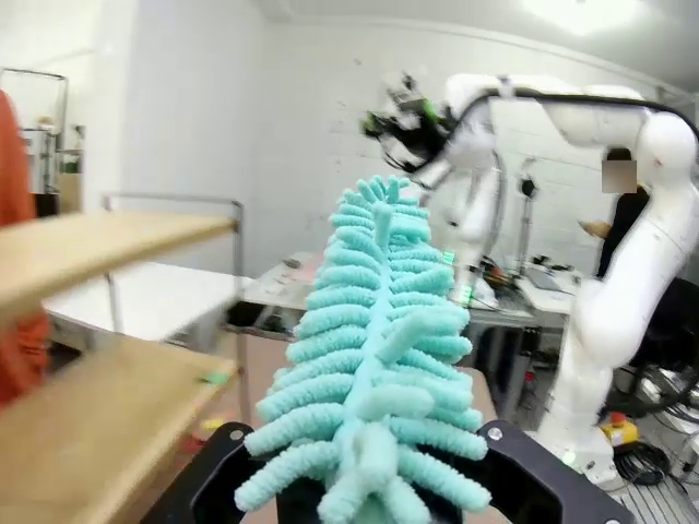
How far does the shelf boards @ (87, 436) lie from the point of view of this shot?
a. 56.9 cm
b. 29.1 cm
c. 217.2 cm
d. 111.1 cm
b
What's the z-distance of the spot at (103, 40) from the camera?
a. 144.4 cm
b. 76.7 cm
a
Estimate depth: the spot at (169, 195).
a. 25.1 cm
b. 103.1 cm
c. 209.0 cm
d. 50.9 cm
c
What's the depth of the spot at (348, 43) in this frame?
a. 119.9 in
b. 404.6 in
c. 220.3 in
a
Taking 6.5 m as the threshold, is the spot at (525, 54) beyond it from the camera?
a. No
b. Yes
a
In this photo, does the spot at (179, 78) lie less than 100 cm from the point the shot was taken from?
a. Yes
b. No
b
